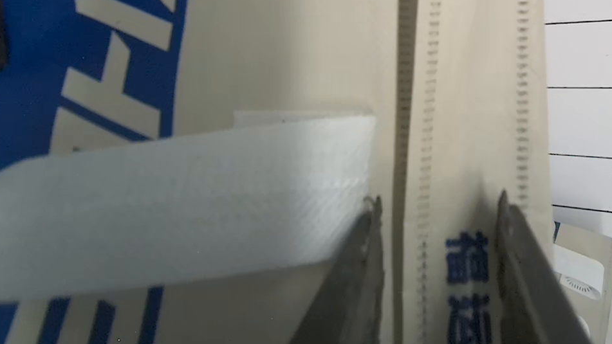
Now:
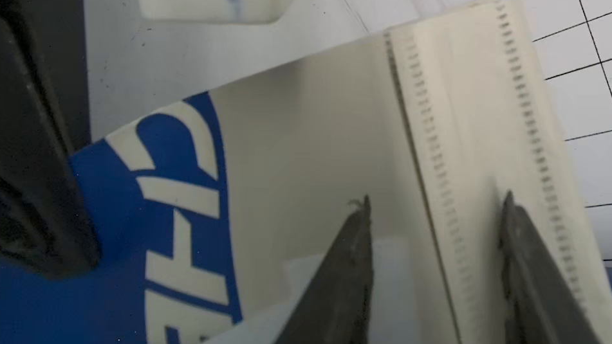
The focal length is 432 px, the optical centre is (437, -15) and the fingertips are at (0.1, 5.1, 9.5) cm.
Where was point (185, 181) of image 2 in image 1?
[132, 5]
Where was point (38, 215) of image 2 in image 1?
out of view
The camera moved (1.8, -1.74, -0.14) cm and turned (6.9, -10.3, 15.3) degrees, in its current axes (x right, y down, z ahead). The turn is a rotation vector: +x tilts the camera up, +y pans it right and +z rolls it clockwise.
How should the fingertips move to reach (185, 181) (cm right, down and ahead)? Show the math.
Match in image 1: (132, 5)
Lens distortion: small, but non-square pixels can throw off triangulation
Depth by eye ≈ 11.6 cm
Right of the camera ≈ -6.8 cm
Down from the camera ≈ 4.9 cm
Offset = (right, down, depth) − fingertips = (-6.8, 4.9, 11.6) − (0.1, 5.1, 9.5) = (-6.9, -0.2, 2.1) cm
Between the fingers? no
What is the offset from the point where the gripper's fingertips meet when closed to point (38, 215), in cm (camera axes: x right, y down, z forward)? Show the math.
Match in image 1: out of view, so can't triangulate
Depth by eye ≈ 12.1 cm
Right of the camera ≈ -11.2 cm
Down from the camera ≈ 6.0 cm
Offset = (right, down, depth) − fingertips = (-11.2, 6.0, 12.1) − (0.1, 5.1, 9.5) = (-11.3, 0.9, 2.6) cm
Between the fingers? no
